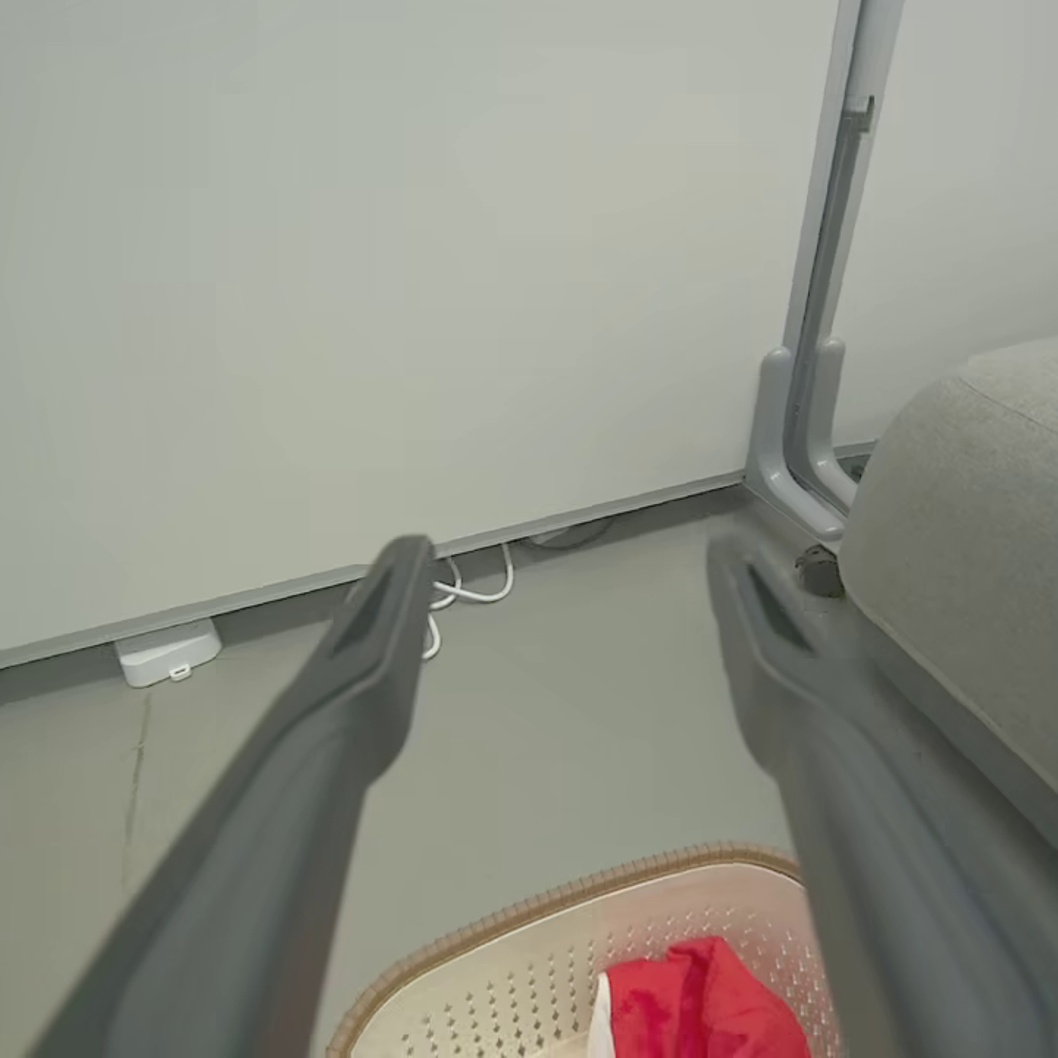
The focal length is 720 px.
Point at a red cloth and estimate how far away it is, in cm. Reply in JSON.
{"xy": [692, 1008], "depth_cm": 40.0}
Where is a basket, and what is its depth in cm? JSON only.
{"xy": [484, 997], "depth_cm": 39.7}
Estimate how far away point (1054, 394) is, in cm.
50.0
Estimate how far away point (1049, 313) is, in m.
0.998
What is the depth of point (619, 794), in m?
0.623
